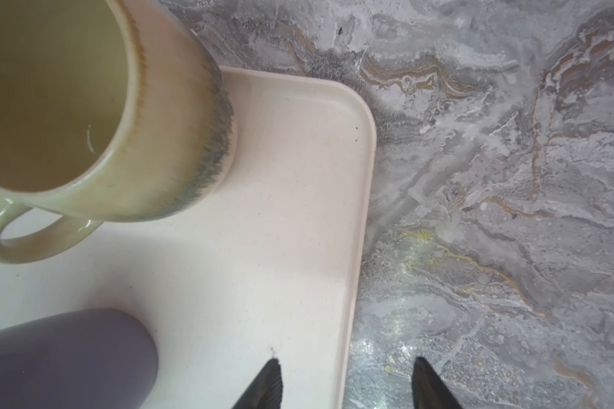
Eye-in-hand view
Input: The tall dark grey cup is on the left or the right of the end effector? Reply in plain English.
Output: The answer is left.
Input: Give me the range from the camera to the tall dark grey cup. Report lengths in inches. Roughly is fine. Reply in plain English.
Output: 5 inches.
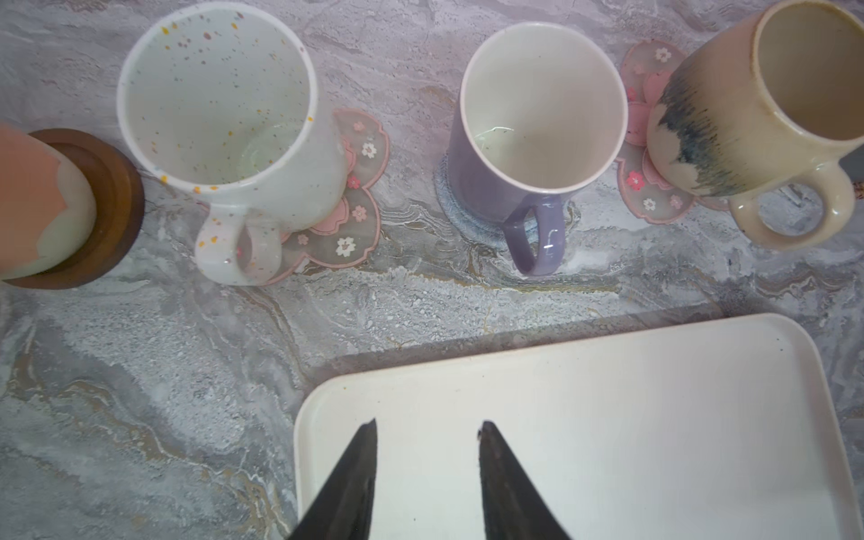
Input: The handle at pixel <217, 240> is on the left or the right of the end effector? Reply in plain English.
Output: The answer is left.
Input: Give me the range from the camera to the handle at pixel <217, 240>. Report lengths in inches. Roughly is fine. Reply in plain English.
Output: 6 inches.
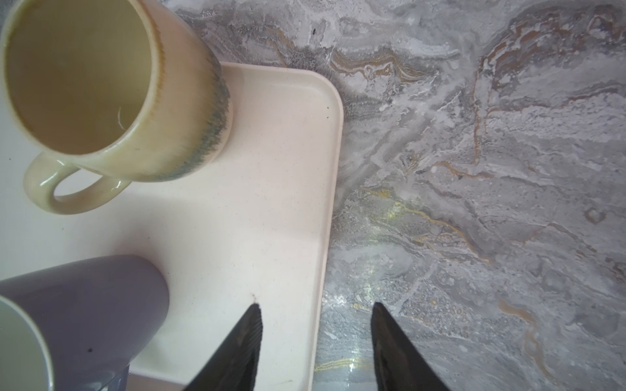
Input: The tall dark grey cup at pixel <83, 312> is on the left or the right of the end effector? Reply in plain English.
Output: The answer is left.
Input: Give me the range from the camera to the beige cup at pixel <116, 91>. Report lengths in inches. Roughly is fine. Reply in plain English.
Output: 6 inches.
